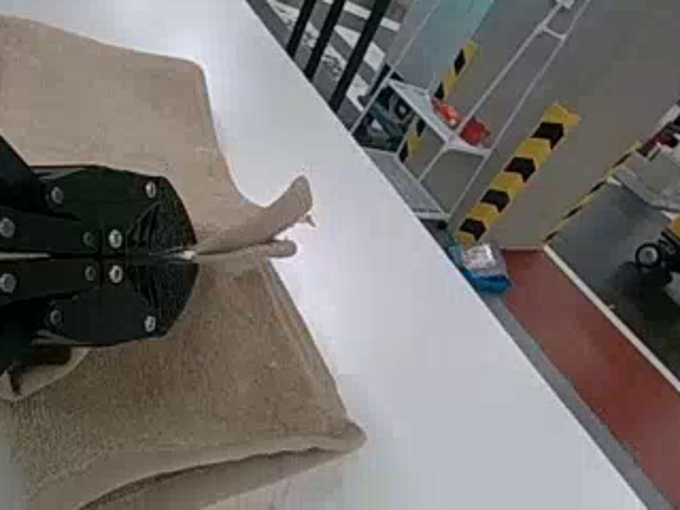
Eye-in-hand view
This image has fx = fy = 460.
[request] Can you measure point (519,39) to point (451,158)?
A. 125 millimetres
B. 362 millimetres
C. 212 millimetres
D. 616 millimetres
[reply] D. 616 millimetres
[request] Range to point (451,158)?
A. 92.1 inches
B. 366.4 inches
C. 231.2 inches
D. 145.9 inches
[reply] A. 92.1 inches
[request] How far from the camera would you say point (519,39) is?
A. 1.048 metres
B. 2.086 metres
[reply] B. 2.086 metres
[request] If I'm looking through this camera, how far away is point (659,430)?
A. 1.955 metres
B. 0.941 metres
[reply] A. 1.955 metres
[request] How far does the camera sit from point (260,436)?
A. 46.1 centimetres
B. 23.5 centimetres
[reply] B. 23.5 centimetres
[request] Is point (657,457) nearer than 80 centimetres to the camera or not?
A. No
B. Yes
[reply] A. No
